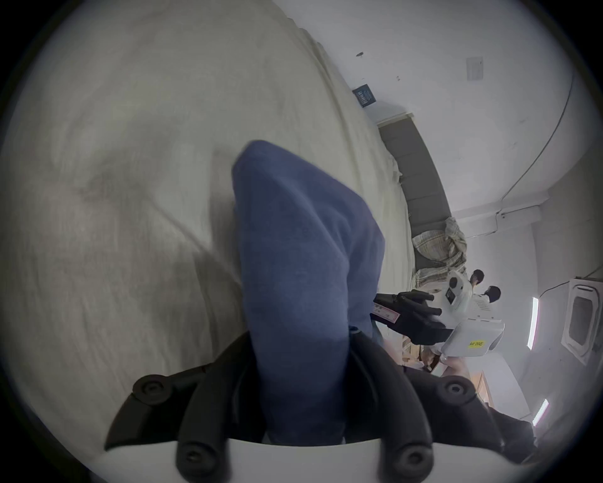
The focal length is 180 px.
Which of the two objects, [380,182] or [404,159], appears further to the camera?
[404,159]

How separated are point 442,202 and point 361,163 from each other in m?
0.790

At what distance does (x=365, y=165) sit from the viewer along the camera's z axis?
0.404 m

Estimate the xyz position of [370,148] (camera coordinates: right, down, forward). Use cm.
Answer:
(23.2, -31.4, 52.0)

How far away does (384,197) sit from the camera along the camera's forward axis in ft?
1.730

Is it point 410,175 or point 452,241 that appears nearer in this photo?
point 452,241

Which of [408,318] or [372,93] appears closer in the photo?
[408,318]

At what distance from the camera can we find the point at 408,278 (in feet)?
2.289

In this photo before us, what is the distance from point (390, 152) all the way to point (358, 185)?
0.962 meters

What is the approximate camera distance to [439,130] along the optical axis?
1084 mm

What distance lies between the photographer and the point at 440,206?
2.639 feet

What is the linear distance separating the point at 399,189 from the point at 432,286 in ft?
1.824

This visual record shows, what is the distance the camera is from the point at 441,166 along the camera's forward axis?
156.8cm

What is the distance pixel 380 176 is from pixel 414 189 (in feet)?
1.850

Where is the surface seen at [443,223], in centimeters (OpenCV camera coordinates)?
(78.2, -10.1, 78.2)

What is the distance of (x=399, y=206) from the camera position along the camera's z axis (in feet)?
2.539

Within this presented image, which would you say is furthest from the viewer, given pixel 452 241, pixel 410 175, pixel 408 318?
pixel 410 175

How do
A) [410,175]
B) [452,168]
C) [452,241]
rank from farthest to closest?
[452,168] > [410,175] > [452,241]

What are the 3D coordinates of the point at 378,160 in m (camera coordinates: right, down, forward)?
(0.284, -0.302, 0.581)

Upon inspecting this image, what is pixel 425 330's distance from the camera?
173 mm

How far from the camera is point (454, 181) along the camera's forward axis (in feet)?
5.981

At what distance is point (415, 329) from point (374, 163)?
19.33 inches

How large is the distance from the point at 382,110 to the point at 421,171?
1.846 feet
